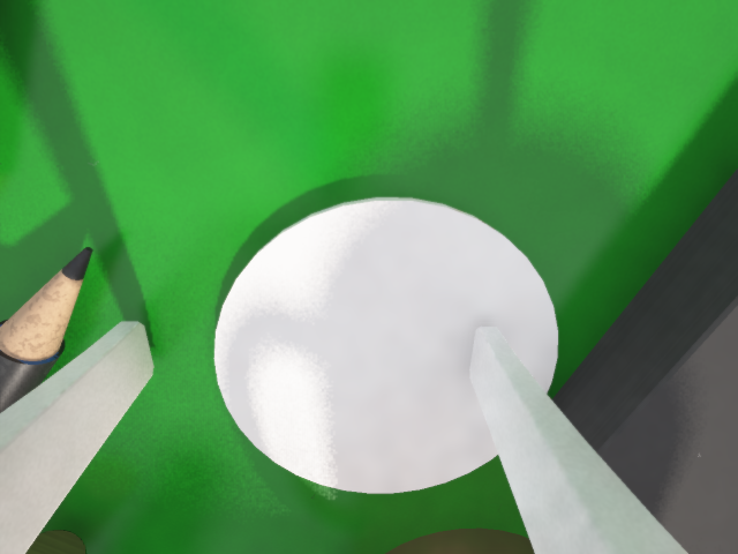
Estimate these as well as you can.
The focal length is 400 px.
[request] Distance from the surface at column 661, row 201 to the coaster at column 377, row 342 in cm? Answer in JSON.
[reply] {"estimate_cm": 8.1}
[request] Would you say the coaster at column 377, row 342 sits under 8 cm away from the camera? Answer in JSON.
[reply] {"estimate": false}
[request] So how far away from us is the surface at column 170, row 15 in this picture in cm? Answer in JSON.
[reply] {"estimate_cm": 8.2}
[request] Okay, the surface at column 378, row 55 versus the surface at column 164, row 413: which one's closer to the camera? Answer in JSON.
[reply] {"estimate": "surface at column 378, row 55"}
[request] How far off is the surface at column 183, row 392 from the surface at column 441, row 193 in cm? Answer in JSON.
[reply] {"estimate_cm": 9.3}
